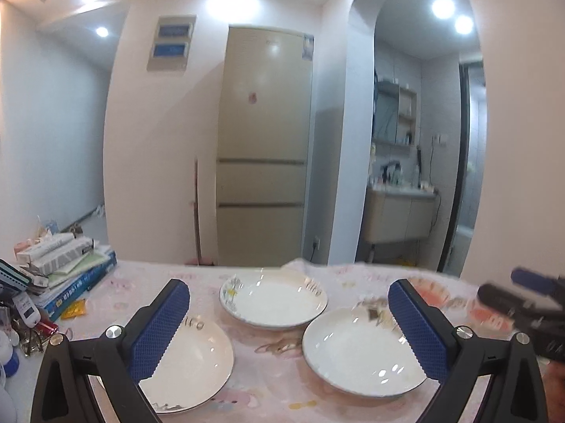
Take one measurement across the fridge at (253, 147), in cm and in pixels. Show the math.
Real size ≈ 51.0 cm
Opposite edges: (217, 145), (307, 150)
Size in pixels = sqrt((307 - 217)^2 + (150 - 145)^2) = 90 px
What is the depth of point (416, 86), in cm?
207.3
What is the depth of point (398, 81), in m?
2.00
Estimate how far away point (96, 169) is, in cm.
284.3
